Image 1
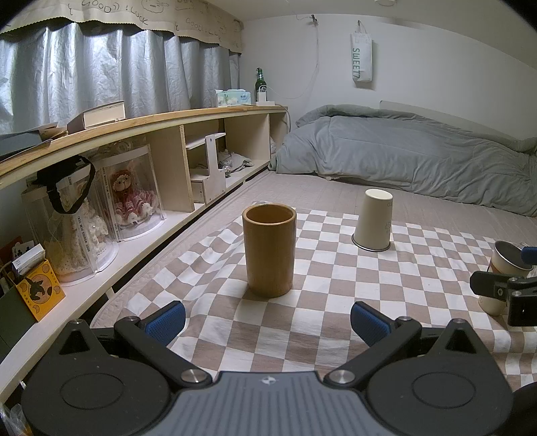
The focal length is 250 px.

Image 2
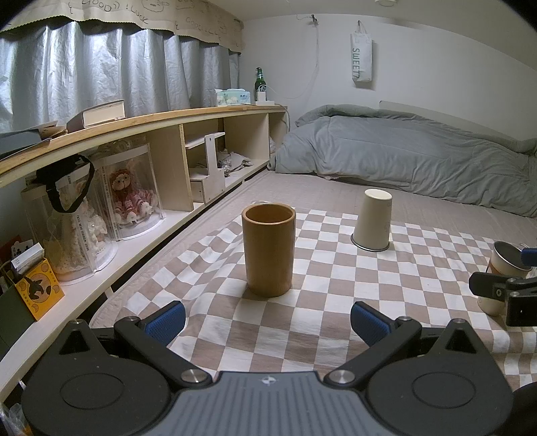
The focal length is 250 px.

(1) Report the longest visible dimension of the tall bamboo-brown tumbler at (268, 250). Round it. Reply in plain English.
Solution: My estimate is 5 inches.
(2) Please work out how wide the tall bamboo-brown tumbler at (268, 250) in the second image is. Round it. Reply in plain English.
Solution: 3 inches wide.
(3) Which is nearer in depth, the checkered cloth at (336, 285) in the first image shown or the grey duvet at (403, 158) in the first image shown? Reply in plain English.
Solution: Should be the checkered cloth.
